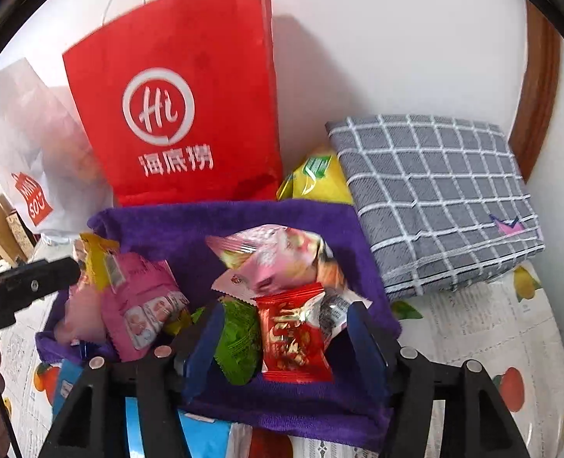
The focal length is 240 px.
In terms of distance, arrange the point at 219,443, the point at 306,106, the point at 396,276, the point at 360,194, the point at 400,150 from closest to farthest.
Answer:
the point at 219,443 → the point at 396,276 → the point at 360,194 → the point at 400,150 → the point at 306,106

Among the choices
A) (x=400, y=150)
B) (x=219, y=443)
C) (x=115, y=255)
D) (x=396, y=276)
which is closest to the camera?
(x=219, y=443)

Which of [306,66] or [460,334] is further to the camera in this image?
[306,66]

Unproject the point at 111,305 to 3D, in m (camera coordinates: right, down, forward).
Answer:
(-0.129, 0.055, 0.140)

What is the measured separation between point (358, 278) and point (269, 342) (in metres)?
0.092

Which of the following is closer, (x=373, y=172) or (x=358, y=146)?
(x=373, y=172)

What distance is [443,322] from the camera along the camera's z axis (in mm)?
179

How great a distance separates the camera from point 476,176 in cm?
25.2

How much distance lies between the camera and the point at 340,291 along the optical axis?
0.563 ft

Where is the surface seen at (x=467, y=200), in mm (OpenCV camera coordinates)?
(237, -42, 238)

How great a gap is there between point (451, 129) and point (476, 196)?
0.345 ft

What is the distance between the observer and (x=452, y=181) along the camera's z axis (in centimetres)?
25.0

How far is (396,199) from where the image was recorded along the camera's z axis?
0.746 ft

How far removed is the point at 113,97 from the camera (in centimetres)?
17.4

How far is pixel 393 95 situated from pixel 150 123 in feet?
1.046

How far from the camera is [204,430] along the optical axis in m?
0.091

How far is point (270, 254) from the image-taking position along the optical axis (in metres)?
0.159

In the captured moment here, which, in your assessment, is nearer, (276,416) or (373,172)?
(276,416)

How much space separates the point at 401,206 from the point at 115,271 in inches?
10.56

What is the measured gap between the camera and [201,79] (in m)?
0.176

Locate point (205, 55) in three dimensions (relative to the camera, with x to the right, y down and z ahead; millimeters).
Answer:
(-66, -152, 160)

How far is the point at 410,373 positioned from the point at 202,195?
265 mm

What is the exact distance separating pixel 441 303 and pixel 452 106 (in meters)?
0.310
